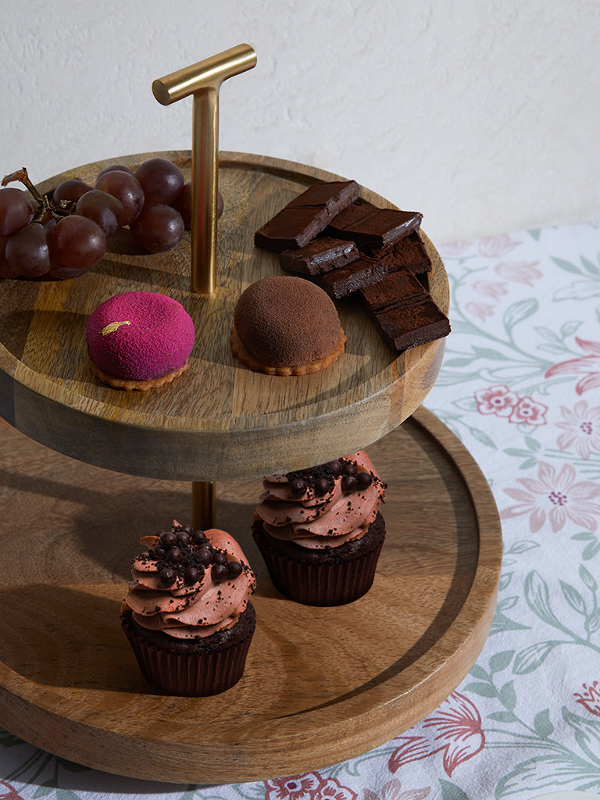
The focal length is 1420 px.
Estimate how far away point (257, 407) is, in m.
0.65
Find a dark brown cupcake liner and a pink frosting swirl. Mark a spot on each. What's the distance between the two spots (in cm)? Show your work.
Dark brown cupcake liner: at (190, 665), depth ~ 73.5 cm
Pink frosting swirl: at (320, 508), depth ~ 78.5 cm
Offset in the image plane ~ 10.3 cm
Depth offset = 78.5 - 73.5 = 5.0 cm
Distance = sqrt(offset in the image plane**2 + depth offset**2) = sqrt(10.3**2 + 5.0**2) = 11.4 cm
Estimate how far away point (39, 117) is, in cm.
101.3
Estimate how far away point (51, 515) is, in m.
0.86
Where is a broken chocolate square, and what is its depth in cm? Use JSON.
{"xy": [305, 216], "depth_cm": 75.0}
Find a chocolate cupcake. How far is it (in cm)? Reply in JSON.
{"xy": [190, 610], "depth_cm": 73.0}
